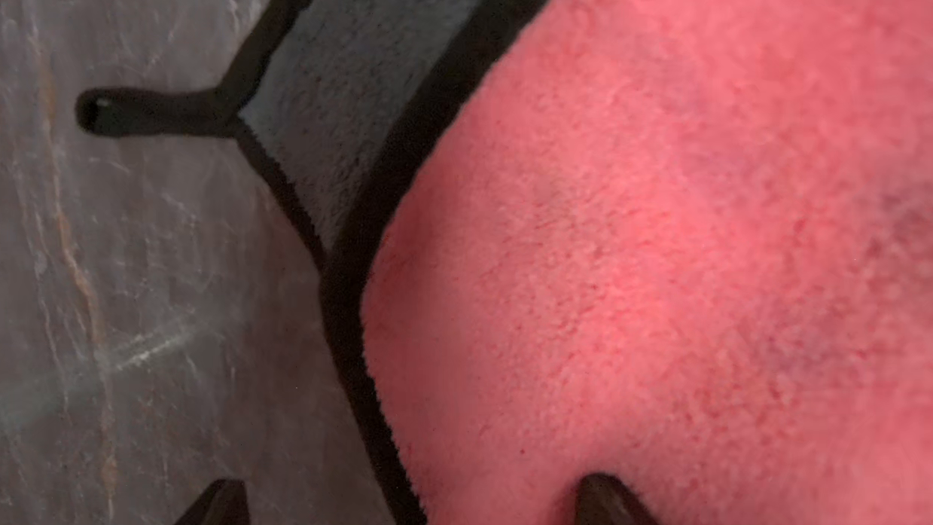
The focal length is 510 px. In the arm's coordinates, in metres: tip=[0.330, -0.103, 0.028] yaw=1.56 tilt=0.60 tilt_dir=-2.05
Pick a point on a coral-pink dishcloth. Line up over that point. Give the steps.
Coral-pink dishcloth: pixel (757, 268)
Going straight down, the gripper lands at: (450, 453)
Error right in the picture ~ 0.050 m
Error up in the picture ~ 0.047 m
Picture right, in the arm's axes = (cos(yaw), sin(yaw)) = (cos(1.56), sin(1.56)) = (0.011, 1.000)
Picture up, in the arm's axes = (-sin(yaw), cos(yaw)) = (-1.000, 0.011)
Move = error right * picture right + error up * picture up = 0.050 * (0.011, 1.000) + 0.047 * (-1.000, 0.011) = (-0.046, 0.051) m
New position = tip + move = (0.330, -0.103) + (-0.046, 0.051) = (0.284, -0.052) m
Length of the move = sqrt((-0.046)**2 + 0.051**2) = 0.069 m
Already lined up (within 0.02 m)? 0.069 >= 0.02, so no
